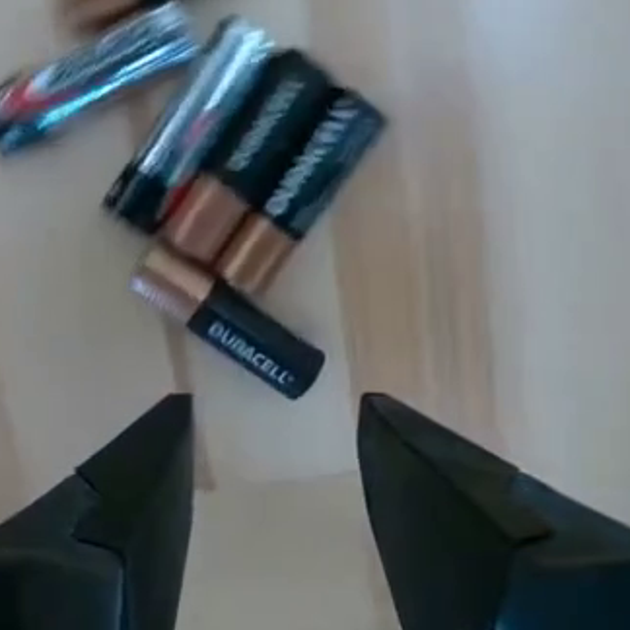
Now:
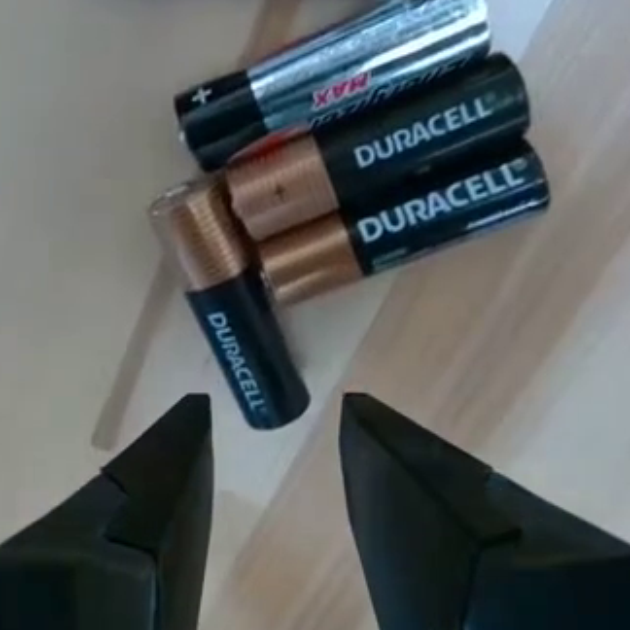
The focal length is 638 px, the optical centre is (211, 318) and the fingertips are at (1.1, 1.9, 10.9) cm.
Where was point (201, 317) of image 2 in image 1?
[204, 335]
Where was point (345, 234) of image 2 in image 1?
[266, 220]
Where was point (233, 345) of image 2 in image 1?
[238, 342]
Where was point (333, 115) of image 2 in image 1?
[207, 148]
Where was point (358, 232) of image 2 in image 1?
[271, 212]
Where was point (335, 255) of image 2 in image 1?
[269, 239]
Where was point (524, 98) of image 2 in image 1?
[315, 61]
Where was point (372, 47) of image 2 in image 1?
[202, 93]
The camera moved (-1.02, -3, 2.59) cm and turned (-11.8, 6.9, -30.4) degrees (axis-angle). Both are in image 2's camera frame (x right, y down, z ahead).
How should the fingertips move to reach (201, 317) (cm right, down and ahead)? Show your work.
In image 1: (204, 335)
Lens distortion: small
With the camera's turn undone = (204, 335) rotated by (11.8, -6.9, 30.4) degrees = (156, 182)
Shift in y = 182 - 317 = -135 px
Pixels from centre = 182 - 318 = -136 px
Depth = (focal length * move down - pixels from centre * move ahead) / shift = (638 * (-3) - (-136) * 2.59) / (-135) = (-1914 - (-352.24)) / (-135) = -1561.76 / (-135) = 11.6 cm
Right of the camera = (x - centre x) * depth / focal length = (201 - 211) * 11.6 / 638 = -0.2 cm
Down from the camera = (y - centre y) * depth / focal length = (317 - 318) * 11.6 / 638 = 0.0 cm
Offset = (right, down, depth) - fingertips = (-0.2, 0.0, 11.6) - (1.1, 1.9, 10.9) = (-1.3, -1.9, 0.7) cm
Between the fingers? maybe
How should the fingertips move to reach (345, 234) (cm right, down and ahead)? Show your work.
In image 1: (266, 220)
Lens distortion: small
With the camera's turn undone = (266, 220) rotated by (11.8, -6.9, 30.4) degrees = (272, 110)
Shift in y = 110 - 234 = -124 px
Pixels from centre = 110 - 318 = -208 px
Depth = (focal length * move down - pixels from centre * move ahead) / shift = (638 * (-3) - (-208) * 2.59) / (-124) = (-1914 - (-538.72)) / (-124) = -1375.28 / (-124) = 11.1 cm
Right of the camera = (x - centre x) * depth / focal length = (345 - 211) * 11.1 / 638 = 2.3 cm
Down from the camera = (y - centre y) * depth / focal length = (234 - 318) * 11.1 / 638 = -1.5 cm
Offset = (right, down, depth) - fingertips = (2.3, -1.5, 11.1) - (1.1, 1.9, 10.9) = (1.2, -3.4, 0.2) cm
Between the fingers? no
